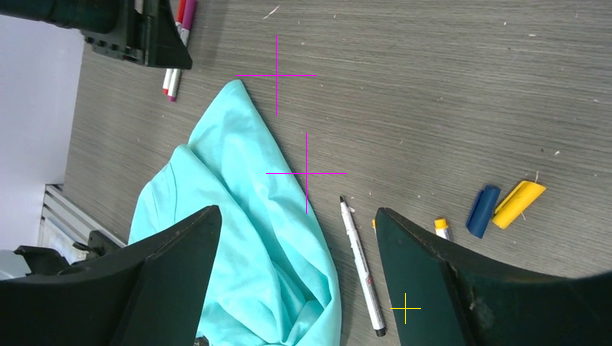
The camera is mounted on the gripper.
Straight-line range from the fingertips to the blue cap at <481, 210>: 6.7in.
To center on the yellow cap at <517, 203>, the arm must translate right.
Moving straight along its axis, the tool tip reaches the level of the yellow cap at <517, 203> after 2.0in.
